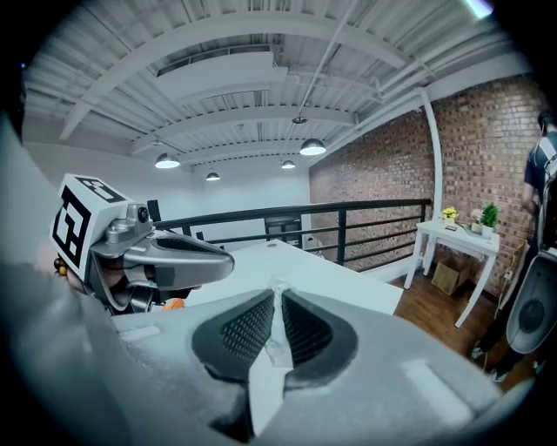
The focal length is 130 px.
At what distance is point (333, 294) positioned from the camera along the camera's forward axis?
38.5cm

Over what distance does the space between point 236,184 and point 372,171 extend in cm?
501.3

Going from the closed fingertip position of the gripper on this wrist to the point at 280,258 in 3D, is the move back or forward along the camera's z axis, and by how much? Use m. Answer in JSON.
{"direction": "forward", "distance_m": 0.576}

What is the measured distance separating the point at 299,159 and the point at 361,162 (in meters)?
3.435

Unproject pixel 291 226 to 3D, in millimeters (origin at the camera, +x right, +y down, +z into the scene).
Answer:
(518, 42, 5953)

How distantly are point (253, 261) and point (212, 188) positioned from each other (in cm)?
577.2

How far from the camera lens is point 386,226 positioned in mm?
2219

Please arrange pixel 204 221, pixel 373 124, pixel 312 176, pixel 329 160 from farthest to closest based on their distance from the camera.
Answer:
pixel 312 176 → pixel 329 160 → pixel 373 124 → pixel 204 221

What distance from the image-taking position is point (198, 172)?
5158 millimetres

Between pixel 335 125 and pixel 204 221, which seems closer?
pixel 204 221

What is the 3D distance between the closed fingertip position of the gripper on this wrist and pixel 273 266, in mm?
527

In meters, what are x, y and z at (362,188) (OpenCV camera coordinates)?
(1.993, -0.881, 2.819)

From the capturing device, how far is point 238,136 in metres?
3.518

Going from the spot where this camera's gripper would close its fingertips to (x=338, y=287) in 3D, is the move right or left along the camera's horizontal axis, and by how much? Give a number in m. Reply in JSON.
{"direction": "right", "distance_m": 0.211}

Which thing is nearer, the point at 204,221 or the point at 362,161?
the point at 204,221

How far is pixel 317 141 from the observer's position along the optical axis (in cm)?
214.9

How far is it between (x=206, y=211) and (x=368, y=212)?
6006mm

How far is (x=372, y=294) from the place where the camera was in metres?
0.345

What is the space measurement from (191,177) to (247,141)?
3191 millimetres

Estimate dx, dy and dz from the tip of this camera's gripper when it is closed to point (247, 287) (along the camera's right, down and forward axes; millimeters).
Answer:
(-115, 185, 360)

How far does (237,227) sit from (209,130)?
3708mm

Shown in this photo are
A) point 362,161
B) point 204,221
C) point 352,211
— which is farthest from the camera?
point 352,211

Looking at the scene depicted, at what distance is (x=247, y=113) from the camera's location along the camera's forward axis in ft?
7.175

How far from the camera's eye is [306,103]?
2134mm

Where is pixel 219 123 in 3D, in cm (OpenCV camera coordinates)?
(-123.1, -209.4, 217.9)

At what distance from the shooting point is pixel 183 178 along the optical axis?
4.669m

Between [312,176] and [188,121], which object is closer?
[188,121]
